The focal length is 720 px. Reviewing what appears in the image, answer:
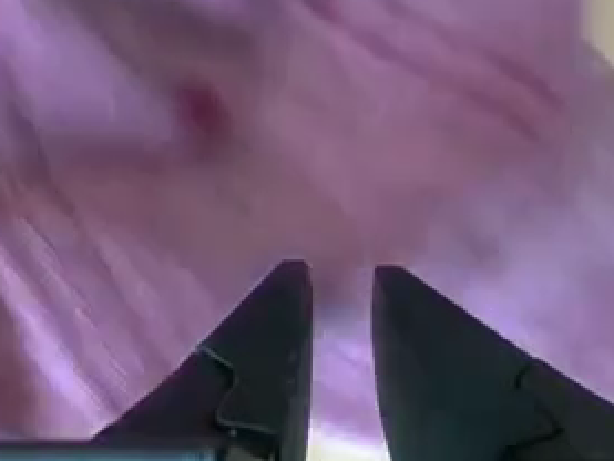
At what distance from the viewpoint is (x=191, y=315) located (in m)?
0.168

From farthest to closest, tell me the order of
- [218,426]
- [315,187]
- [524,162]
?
[524,162] > [315,187] > [218,426]

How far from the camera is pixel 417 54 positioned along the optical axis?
19.8 cm

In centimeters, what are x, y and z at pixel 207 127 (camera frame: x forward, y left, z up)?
(17.0, 2.4, 2.5)

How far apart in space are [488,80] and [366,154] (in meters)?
0.049

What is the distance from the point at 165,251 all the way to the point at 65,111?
0.126 ft

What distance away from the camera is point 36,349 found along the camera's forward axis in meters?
0.153

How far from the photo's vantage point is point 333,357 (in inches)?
7.35

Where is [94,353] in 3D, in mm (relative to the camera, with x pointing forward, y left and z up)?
(157, 46, -27)

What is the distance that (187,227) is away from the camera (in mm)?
168

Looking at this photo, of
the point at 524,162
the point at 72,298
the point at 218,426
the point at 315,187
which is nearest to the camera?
the point at 218,426

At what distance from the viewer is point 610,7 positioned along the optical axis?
9.43 inches

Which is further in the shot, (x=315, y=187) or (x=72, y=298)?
(x=315, y=187)

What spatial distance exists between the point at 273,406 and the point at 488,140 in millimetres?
165

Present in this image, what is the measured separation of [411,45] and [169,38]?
7.0 centimetres

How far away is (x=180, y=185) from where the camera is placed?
0.167 metres

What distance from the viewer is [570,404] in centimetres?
6.7

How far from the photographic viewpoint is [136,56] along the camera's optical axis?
160 mm

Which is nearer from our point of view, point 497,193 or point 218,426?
point 218,426

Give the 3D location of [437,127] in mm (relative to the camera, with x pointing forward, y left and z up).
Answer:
(204, -37, 30)

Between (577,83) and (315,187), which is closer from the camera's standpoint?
(315,187)

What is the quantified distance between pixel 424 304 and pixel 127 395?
9.3cm

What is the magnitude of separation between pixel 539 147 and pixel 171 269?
4.90 inches
